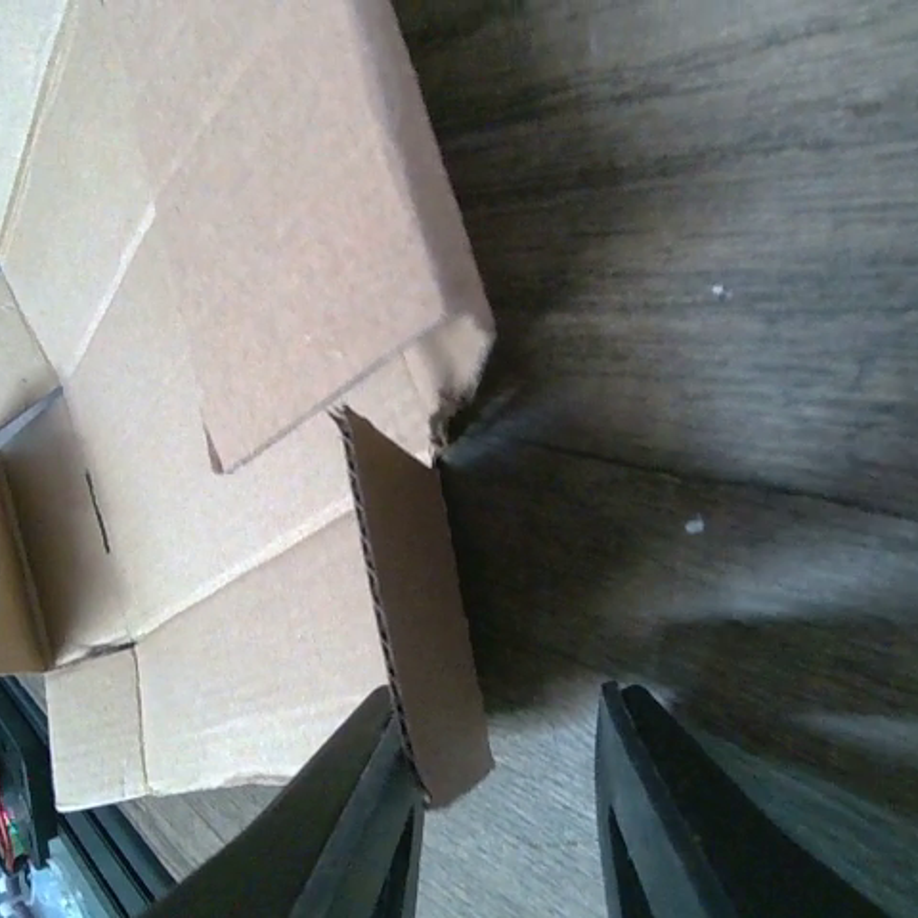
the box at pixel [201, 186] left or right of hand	left
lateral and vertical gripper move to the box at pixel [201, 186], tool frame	left 0.040 m; up 0.063 m
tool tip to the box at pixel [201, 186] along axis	0.029 m
